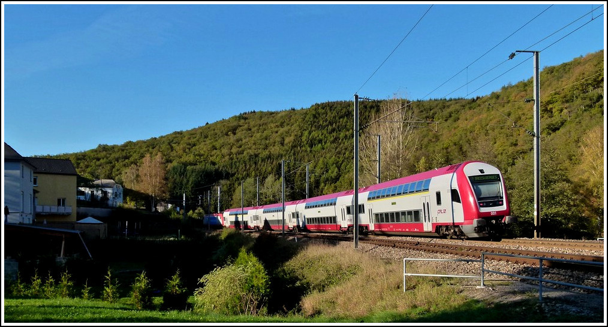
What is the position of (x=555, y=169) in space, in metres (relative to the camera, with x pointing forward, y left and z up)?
(32.69, -15.69, -0.36)

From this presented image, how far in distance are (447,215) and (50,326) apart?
725 inches

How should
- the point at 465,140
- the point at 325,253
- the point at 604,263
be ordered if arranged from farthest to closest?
the point at 465,140 → the point at 325,253 → the point at 604,263

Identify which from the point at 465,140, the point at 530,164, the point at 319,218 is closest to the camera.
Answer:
the point at 530,164

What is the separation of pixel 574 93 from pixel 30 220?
61.1m

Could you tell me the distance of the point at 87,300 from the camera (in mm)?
18469

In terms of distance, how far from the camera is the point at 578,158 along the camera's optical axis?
43406 mm

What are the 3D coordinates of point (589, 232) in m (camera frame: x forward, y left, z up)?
(33.06, -18.03, -4.33)

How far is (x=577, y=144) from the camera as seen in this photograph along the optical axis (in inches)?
1879

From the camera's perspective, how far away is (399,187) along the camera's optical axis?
30.1 meters

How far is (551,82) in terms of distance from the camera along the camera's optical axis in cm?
7731

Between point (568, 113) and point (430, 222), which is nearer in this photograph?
point (430, 222)

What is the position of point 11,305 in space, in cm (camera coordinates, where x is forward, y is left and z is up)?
(1448, 809, -393)

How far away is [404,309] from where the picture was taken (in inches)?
471

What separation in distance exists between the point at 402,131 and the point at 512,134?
14.8 m

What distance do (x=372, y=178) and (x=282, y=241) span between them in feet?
87.5

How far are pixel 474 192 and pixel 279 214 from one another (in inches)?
1393

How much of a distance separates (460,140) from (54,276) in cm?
5725

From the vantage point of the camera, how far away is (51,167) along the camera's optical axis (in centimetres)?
5550

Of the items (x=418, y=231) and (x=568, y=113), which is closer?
(x=418, y=231)

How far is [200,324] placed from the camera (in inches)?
421

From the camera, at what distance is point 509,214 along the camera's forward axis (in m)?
23.3

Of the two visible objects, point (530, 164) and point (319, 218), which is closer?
point (530, 164)
